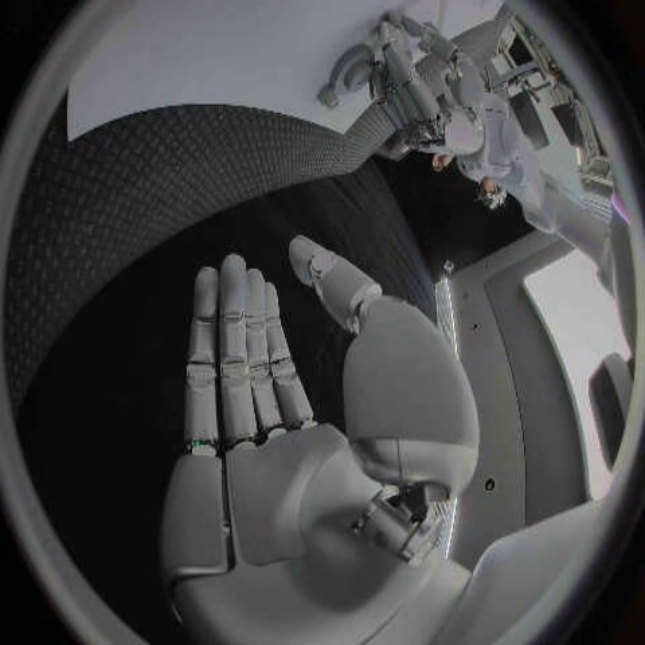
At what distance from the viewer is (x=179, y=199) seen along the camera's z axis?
135 millimetres

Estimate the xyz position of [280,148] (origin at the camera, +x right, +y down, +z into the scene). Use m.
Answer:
(-0.055, -0.193, 0.207)

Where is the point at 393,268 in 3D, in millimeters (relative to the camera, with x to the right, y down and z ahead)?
(654, -372, 1500)

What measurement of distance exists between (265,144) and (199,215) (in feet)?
0.354

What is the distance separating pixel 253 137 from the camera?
15.3 centimetres

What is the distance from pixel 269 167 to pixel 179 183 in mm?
144

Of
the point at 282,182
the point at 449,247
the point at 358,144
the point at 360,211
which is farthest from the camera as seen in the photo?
the point at 449,247

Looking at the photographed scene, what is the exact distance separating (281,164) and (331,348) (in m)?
0.535

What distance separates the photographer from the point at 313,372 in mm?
607

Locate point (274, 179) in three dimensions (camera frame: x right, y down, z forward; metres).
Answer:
(-0.076, -0.193, 0.268)

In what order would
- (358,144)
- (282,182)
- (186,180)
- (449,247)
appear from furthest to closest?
(449,247) → (358,144) → (282,182) → (186,180)

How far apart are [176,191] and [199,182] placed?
1.06 inches

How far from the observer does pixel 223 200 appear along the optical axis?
0.661 ft

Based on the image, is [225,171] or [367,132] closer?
[225,171]

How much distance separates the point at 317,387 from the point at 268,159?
0.541m

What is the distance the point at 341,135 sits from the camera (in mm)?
292

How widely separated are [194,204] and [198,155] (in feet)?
0.184

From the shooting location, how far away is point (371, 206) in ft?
5.084

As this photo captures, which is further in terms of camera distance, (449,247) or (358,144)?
(449,247)

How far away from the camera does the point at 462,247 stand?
88.74 inches

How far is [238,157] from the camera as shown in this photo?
0.163 m

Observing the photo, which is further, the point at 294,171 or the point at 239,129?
the point at 294,171

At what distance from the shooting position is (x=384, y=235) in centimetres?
157.1
